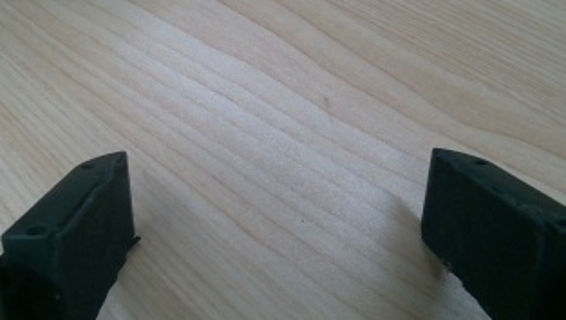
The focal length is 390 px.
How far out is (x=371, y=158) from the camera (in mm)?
117

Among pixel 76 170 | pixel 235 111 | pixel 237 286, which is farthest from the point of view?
pixel 235 111

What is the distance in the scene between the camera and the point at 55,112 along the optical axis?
0.114 meters

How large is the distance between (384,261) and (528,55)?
93 millimetres

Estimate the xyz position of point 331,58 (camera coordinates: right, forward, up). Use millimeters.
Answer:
(16, 133, 34)

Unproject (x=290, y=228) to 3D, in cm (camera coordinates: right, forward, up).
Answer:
(0.2, 10.5, -1.8)

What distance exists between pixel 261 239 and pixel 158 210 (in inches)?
1.13

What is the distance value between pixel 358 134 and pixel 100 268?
8.0 centimetres

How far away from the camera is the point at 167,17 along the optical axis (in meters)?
0.136

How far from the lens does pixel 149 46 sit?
0.424 feet

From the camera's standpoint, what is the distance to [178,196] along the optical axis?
4.18 inches

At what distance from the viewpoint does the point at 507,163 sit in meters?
0.120

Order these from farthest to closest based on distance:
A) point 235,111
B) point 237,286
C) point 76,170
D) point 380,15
point 380,15, point 235,111, point 237,286, point 76,170

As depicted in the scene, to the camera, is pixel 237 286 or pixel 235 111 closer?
pixel 237 286

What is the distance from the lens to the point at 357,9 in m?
0.145

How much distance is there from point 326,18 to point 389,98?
0.039 meters

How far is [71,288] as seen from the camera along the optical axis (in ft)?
0.195

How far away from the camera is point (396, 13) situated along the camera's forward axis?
0.146m

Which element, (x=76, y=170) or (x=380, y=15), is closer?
(x=76, y=170)

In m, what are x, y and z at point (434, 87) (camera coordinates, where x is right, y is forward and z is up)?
(0.048, 0.131, 0.023)

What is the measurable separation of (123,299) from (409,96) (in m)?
0.101
